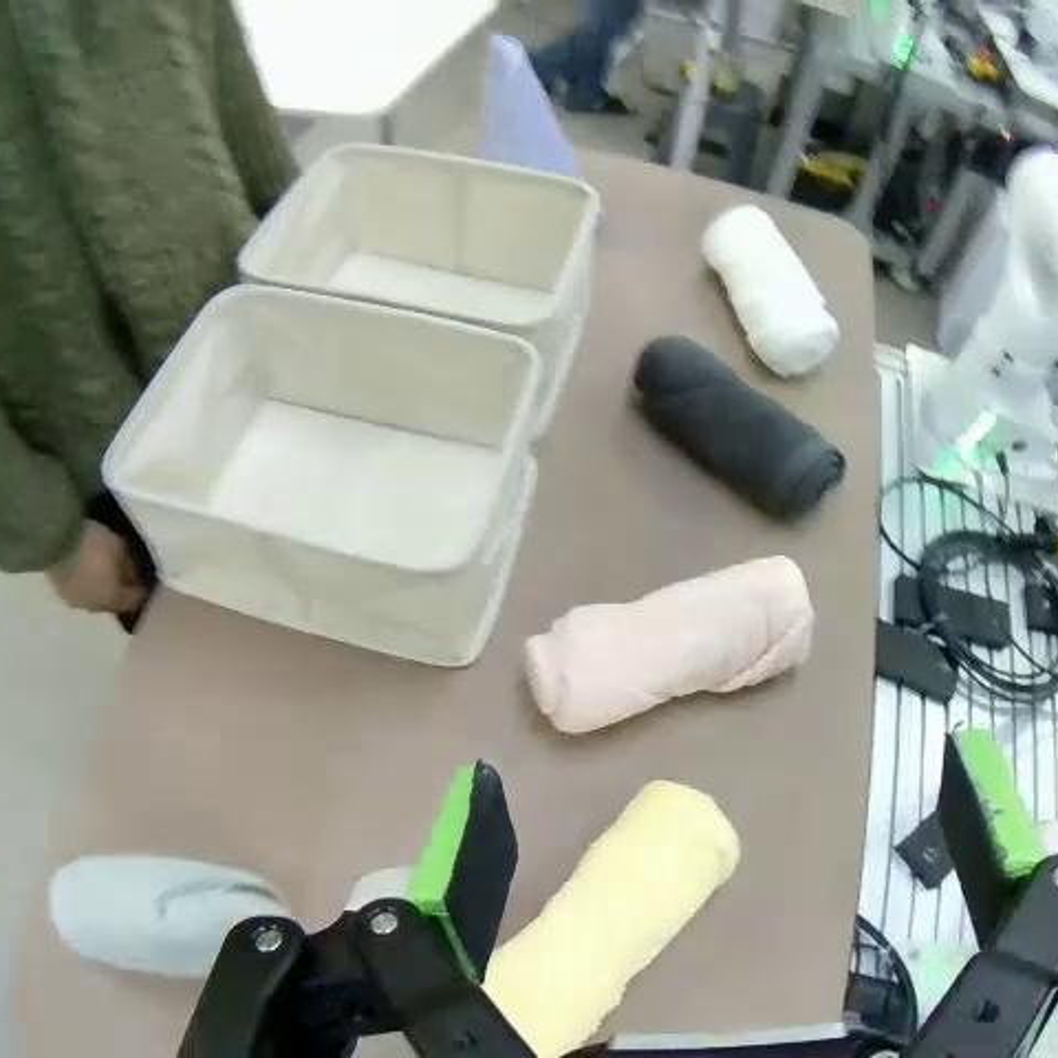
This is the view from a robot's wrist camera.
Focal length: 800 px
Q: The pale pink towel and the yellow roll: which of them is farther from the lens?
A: the pale pink towel
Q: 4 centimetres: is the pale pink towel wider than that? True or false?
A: true
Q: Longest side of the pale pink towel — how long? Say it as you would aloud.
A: twenty-one centimetres
